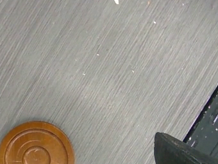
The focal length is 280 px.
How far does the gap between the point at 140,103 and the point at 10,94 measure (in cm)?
19.0

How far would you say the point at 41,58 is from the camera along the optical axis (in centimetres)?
39.5

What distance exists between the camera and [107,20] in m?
0.411

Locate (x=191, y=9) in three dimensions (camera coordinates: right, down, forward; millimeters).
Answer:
(119, -105, 430)

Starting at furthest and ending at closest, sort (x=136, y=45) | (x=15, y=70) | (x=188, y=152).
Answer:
(x=136, y=45), (x=15, y=70), (x=188, y=152)

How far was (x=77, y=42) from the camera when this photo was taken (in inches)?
15.89

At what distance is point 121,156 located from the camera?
40.4 cm

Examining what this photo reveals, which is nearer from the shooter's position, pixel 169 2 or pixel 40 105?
pixel 40 105

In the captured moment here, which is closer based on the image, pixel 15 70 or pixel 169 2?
pixel 15 70

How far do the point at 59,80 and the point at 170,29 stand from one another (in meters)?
0.178

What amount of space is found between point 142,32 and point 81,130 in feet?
0.553

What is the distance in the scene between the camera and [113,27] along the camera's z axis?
0.412 metres

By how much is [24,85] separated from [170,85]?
21.2 centimetres

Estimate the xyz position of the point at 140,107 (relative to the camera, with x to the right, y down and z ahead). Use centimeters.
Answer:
(4.5, 3.7, 41.2)

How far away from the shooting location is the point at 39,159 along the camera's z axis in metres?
0.380

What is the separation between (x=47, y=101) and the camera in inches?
15.47

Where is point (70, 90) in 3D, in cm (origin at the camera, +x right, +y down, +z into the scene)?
(-5.6, 1.3, 39.9)

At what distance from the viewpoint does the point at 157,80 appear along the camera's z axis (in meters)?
0.417

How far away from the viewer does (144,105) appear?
1.353ft

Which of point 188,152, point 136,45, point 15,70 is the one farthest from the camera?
point 136,45

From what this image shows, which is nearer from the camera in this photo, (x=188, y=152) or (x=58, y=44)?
(x=188, y=152)

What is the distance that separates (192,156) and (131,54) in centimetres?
31.4

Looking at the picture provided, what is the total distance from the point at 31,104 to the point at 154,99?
0.178 meters
